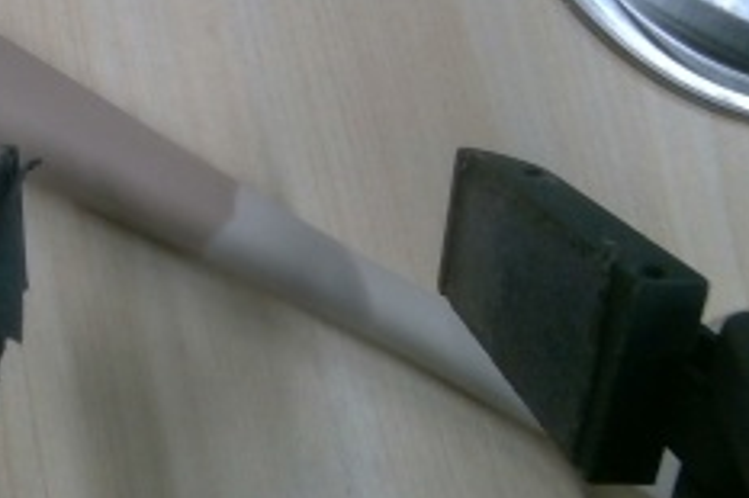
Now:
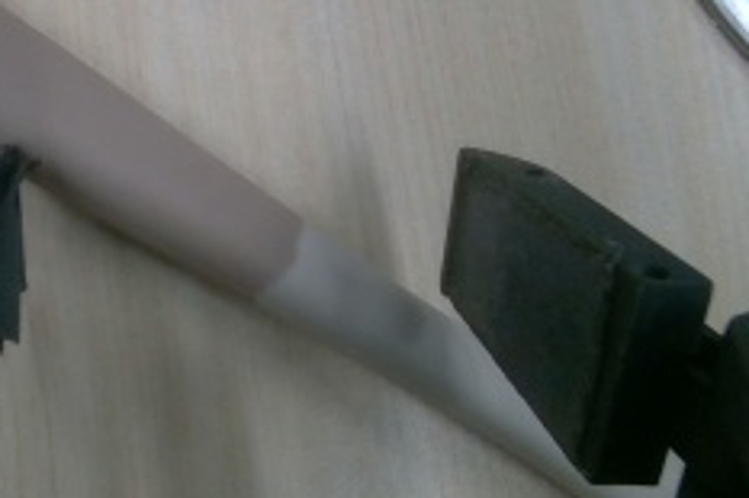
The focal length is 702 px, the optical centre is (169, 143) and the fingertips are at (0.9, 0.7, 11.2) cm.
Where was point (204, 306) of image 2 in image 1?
[156, 264]
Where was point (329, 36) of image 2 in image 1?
[250, 31]
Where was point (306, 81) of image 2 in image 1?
[234, 70]
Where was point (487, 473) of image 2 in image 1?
[411, 394]
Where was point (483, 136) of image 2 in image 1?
[388, 109]
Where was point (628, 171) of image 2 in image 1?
[509, 131]
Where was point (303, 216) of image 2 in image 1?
[240, 182]
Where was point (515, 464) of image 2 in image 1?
[435, 382]
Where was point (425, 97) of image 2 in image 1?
[336, 79]
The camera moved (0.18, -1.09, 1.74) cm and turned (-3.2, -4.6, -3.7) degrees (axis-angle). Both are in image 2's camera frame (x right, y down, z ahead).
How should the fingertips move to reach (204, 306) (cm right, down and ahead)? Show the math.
Match in image 1: (156, 264)
Lens distortion: small
Without the rotation = (156, 264) rotated by (3.2, 4.6, 3.7) degrees = (206, 225)
Shift in y = 225 - 306 = -81 px
Pixels from centre = 225 - 143 = 82 px
Depth = (focal length * move down - pixels from centre * move ahead) / shift = (702 * (-1.09) - 82 * 1.74) / (-81) = (-765.18 - 142.68) / (-81) = -907.86 / (-81) = 11.2 cm
Right of the camera = (x - centre x) * depth / focal length = (204 - 169) * 11.2 / 702 = 0.6 cm
Down from the camera = (y - centre y) * depth / focal length = (306 - 143) * 11.2 / 702 = 2.6 cm
From the fingertips = (right, down, depth) - fingertips = (0.6, 2.6, 11.2) - (0.9, 0.7, 11.2) = (-0.3, 1.9, 0.0) cm
Between the fingers? no
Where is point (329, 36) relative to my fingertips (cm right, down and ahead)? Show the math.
Match in image 1: (250, 31)
Lens distortion: small
Without the rotation = (250, 31) rotated by (3.2, 4.6, 3.7) degrees = (317, -4)
Shift in y = -4 - 36 = -40 px
Pixels from centre = -4 - 143 = -147 px
Depth = (focal length * move down - pixels from centre * move ahead) / shift = (702 * (-1.09) - (-147) * 1.74) / (-40) = (-765.18 - (-255.78)) / (-40) = -509.4 / (-40) = 12.7 cm
Right of the camera = (x - centre x) * depth / focal length = (329 - 169) * 12.7 / 702 = 2.9 cm
Down from the camera = (y - centre y) * depth / focal length = (36 - 143) * 12.7 / 702 = -1.9 cm
From the fingertips = (right, down, depth) - fingertips = (2.9, -1.9, 12.7) - (0.9, 0.7, 11.2) = (2.0, -2.6, 1.5) cm
Between the fingers? no
